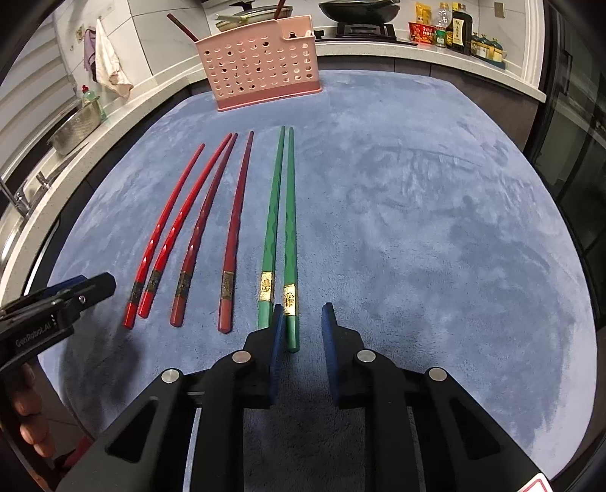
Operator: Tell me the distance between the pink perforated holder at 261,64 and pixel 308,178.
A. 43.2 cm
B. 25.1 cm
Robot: B
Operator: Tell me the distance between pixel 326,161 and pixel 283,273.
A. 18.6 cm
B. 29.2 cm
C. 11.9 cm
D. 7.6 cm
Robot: C
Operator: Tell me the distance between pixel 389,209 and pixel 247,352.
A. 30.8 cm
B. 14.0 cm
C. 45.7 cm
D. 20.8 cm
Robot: B
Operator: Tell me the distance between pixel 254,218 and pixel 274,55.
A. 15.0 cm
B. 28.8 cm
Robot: B
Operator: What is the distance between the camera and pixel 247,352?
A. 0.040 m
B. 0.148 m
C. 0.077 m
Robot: C
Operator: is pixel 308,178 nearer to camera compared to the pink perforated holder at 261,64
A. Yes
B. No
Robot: A
